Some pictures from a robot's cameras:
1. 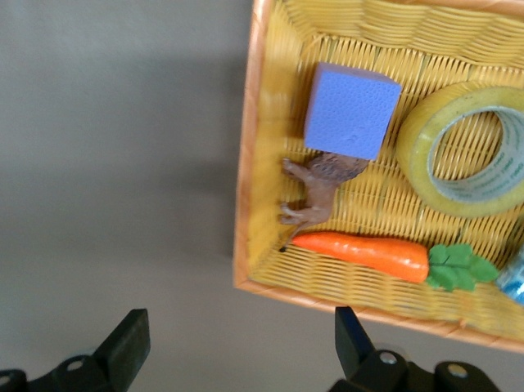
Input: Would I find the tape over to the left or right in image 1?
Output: right
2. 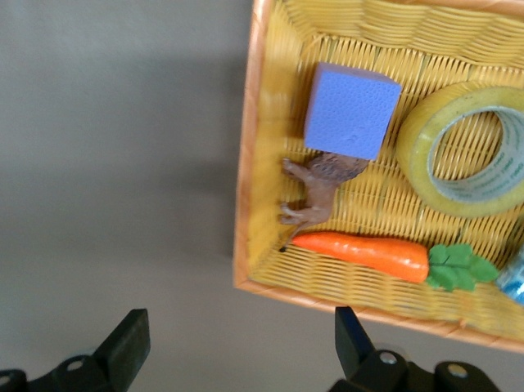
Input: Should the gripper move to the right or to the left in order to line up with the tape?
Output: right
